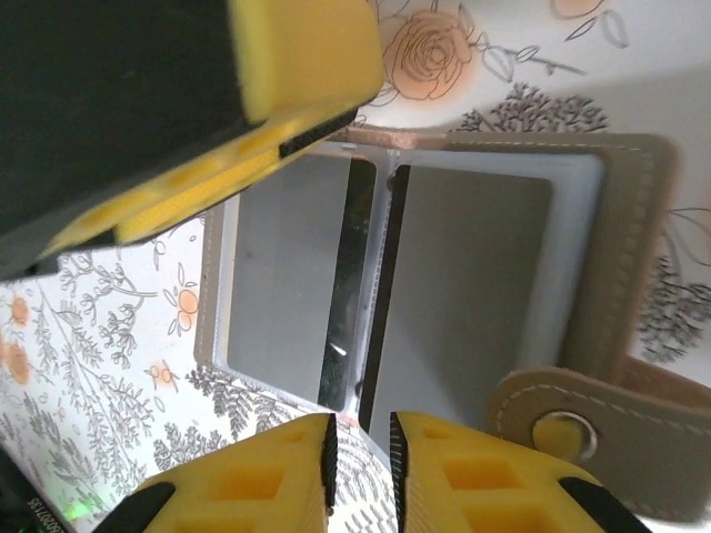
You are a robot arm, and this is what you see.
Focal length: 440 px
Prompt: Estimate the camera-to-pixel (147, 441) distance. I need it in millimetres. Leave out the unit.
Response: 227

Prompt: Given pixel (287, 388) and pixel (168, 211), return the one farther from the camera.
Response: pixel (287, 388)

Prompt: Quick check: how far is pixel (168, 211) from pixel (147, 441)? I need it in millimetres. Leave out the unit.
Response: 182

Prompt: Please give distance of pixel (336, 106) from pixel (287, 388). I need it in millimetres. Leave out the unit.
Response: 115

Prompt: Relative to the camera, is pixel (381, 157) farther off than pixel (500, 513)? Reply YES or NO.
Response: YES.

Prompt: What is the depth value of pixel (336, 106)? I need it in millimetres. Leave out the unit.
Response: 70

